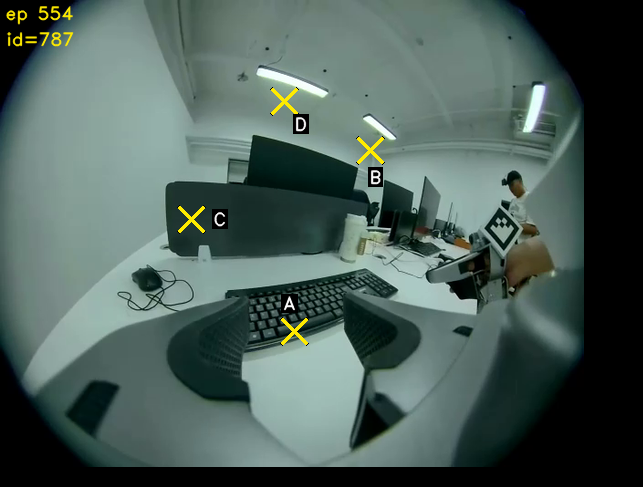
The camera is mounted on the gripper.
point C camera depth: 37 centimetres
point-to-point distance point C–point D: 372 centimetres
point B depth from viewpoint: 403 centimetres
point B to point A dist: 547 centimetres
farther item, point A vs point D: Point D
